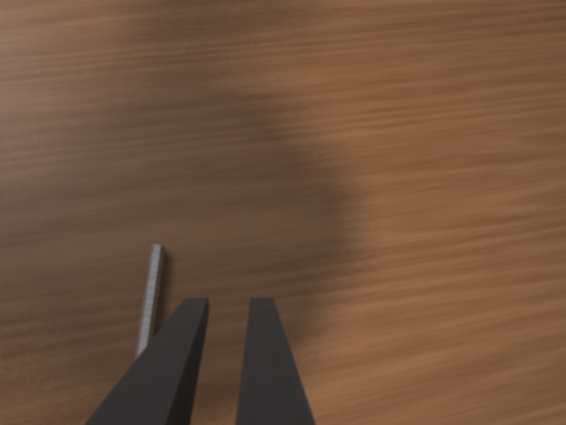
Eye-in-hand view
The point at (363, 275) lies at roughly 6 inches from the camera.
The hex key at pixel (150, 298) lies at roughly 5 inches from the camera.
The camera is separated from the point at (100, 63) by 6 inches.
From the viewpoint of this photo, the point at (458, 29) is 8 inches away.
In camera coordinates, the point at (274, 246) has a depth of 6 inches.
